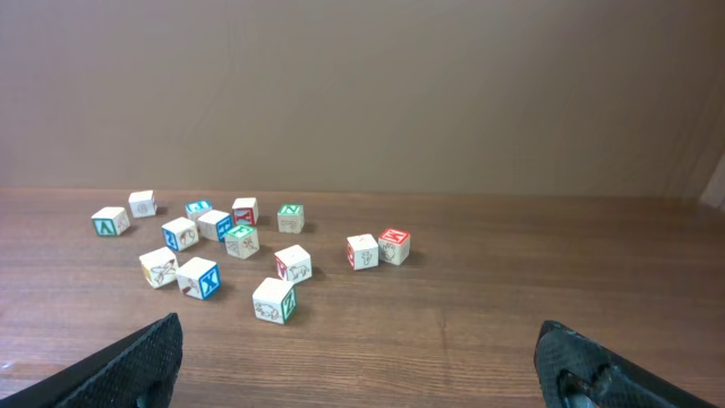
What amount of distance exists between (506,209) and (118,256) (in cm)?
55.1

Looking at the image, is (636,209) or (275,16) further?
(636,209)

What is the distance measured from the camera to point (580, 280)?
0.414 m

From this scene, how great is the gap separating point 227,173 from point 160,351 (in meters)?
0.584

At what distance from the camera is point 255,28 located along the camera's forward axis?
53.0cm

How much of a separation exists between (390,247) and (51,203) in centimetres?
56.5

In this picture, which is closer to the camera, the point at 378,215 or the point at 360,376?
the point at 360,376

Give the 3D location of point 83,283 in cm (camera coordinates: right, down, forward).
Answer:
(-30.9, 9.1, 40.7)

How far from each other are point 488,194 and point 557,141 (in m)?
0.135

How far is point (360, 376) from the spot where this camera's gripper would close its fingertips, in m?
0.231

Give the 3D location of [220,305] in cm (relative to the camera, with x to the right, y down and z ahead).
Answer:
(-14.2, 10.5, 37.6)

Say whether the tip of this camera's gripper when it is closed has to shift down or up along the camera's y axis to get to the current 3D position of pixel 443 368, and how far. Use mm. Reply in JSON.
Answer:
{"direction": "down", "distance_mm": 104}

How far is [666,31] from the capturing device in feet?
1.678

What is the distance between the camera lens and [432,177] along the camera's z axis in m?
0.622

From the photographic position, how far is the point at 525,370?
30.4cm

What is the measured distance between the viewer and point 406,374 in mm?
301

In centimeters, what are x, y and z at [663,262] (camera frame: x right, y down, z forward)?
(37.4, 7.3, 44.7)

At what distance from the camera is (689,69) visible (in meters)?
0.531

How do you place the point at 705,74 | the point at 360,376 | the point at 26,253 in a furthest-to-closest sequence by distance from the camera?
the point at 705,74 → the point at 26,253 → the point at 360,376

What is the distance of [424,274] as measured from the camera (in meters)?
0.424

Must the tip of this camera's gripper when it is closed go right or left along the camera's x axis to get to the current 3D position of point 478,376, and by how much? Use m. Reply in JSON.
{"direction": "right", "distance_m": 0.098}

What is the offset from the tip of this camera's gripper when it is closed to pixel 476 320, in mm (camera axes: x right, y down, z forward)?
(115, 80, 263)

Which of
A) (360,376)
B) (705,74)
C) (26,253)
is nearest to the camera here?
(360,376)

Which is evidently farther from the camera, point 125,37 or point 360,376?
point 125,37

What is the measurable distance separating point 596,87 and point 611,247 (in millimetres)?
244

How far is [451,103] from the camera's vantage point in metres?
0.567

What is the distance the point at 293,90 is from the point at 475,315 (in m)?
0.412
